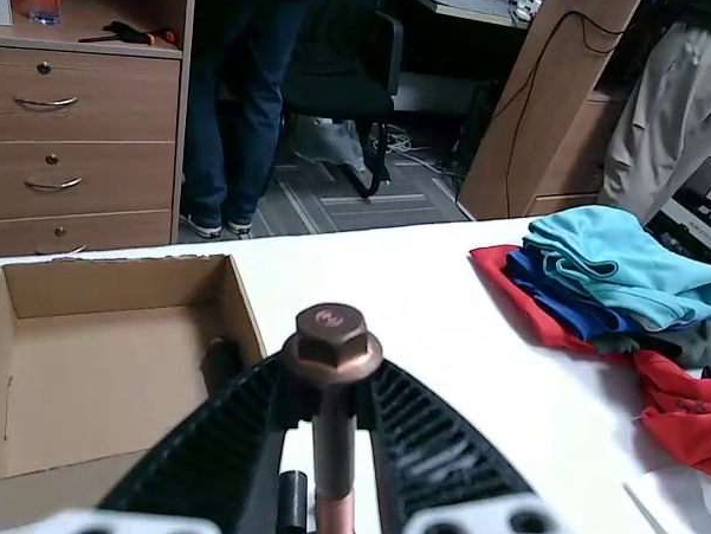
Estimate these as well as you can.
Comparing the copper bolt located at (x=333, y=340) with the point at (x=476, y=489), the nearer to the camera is the point at (x=476, y=489).
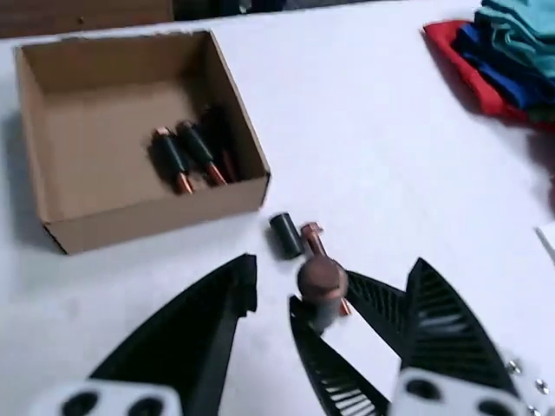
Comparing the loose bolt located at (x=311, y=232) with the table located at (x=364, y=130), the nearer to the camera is the loose bolt.
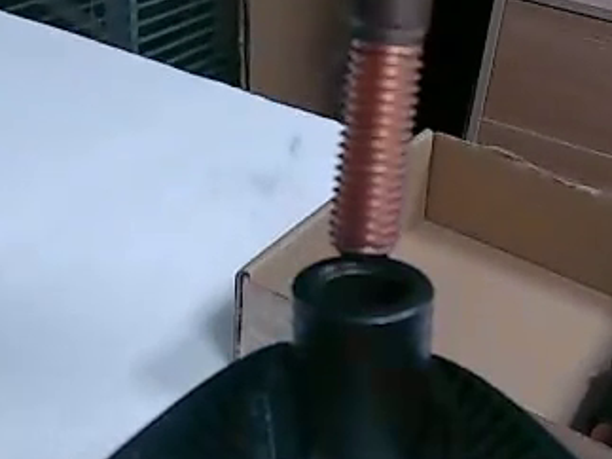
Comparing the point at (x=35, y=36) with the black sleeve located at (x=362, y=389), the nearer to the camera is the black sleeve located at (x=362, y=389).
